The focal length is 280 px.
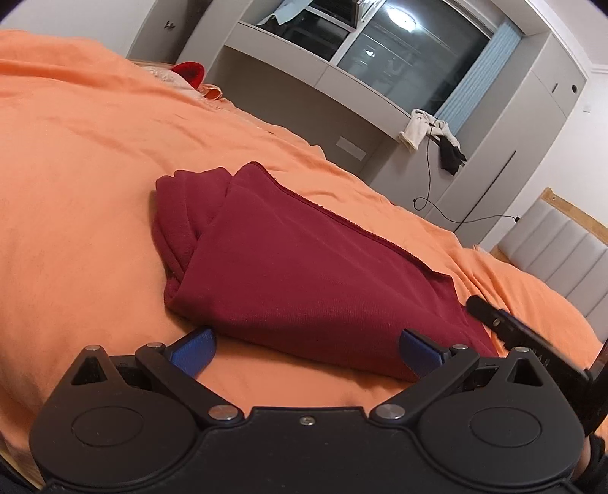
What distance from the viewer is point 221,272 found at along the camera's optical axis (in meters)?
0.146

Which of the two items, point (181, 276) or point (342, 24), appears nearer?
point (181, 276)

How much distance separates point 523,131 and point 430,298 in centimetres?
205.2

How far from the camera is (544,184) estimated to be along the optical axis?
148.7cm

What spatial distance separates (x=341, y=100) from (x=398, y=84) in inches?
40.12

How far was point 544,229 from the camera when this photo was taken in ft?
3.755

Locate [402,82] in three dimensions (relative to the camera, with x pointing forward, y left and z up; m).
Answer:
(2.079, -0.832, 1.622)

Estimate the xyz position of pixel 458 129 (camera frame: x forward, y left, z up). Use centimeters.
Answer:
(190.2, -120.5, 108.4)

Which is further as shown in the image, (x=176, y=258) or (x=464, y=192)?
(x=464, y=192)

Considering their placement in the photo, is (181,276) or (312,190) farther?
(312,190)

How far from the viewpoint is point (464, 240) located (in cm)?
192.9

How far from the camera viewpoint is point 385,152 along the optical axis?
1853 millimetres

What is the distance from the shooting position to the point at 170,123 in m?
0.353

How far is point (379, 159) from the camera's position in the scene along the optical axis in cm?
190.5

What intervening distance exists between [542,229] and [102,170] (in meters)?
1.734

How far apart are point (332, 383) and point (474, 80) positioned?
254.8 cm

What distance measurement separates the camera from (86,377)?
0.068 metres
